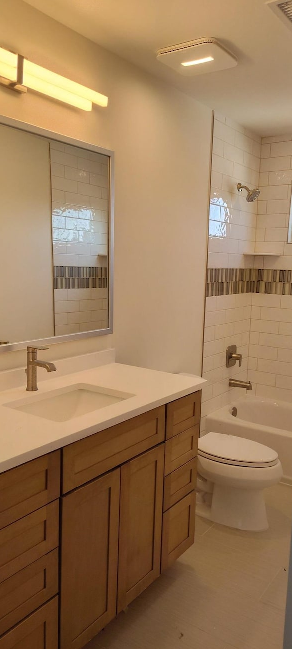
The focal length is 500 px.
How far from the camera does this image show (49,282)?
2121mm

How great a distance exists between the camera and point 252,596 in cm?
224

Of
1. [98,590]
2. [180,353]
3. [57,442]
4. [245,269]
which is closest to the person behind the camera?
[57,442]

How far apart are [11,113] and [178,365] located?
176 centimetres

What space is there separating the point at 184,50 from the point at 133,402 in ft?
5.12

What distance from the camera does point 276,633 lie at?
202 centimetres

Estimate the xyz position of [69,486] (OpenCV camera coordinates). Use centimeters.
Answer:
(-24, 50, 155)

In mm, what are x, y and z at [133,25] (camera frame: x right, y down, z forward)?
(-50, -1215, 2055)

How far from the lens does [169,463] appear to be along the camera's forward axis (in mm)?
2101

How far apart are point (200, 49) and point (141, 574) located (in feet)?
7.33

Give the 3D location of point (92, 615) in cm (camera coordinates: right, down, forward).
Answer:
(-18, 100, 172)

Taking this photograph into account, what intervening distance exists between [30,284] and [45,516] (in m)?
0.94

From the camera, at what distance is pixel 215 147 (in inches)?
130

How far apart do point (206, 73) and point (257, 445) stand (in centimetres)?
202

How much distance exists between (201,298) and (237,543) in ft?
4.88

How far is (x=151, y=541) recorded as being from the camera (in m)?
2.04

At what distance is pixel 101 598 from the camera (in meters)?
1.75

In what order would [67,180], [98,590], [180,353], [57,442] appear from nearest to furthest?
1. [57,442]
2. [98,590]
3. [67,180]
4. [180,353]

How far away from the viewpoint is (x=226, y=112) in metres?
3.30

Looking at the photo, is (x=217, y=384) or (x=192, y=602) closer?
(x=192, y=602)

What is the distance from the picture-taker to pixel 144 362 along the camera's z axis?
2797 millimetres

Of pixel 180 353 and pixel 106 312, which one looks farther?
pixel 180 353

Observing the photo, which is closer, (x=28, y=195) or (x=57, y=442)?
(x=57, y=442)
